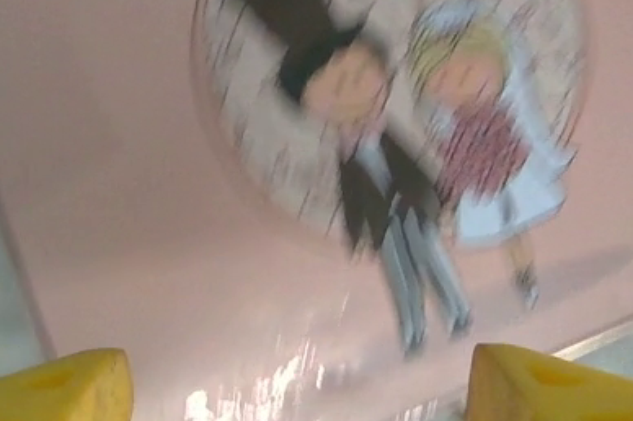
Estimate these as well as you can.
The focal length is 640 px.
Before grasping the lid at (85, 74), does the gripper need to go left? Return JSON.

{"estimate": true}

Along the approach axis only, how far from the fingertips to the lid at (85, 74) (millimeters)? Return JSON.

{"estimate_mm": 87}

